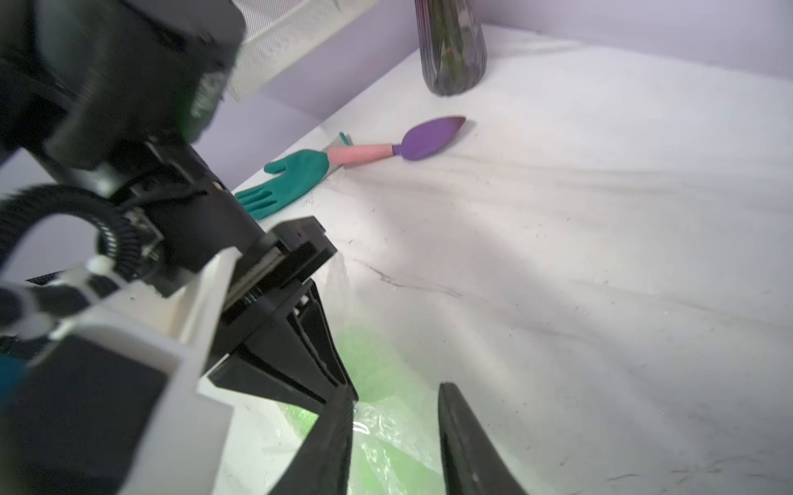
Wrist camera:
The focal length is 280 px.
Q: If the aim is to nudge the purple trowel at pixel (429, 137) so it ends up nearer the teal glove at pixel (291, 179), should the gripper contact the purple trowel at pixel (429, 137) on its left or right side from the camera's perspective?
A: right
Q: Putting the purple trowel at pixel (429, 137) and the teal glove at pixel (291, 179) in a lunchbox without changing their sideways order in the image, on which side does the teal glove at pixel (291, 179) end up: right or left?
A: left
